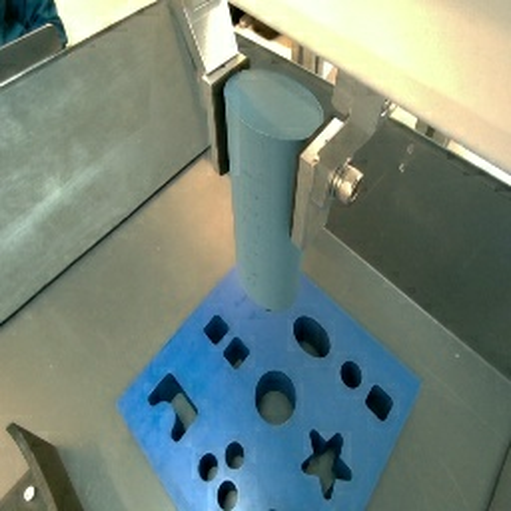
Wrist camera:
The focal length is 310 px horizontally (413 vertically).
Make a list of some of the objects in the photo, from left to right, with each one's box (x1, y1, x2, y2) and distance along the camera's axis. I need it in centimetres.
1. black metal bracket: [0, 423, 84, 511], 28.6 cm
2. blue shape sorting board: [118, 269, 419, 511], 31.7 cm

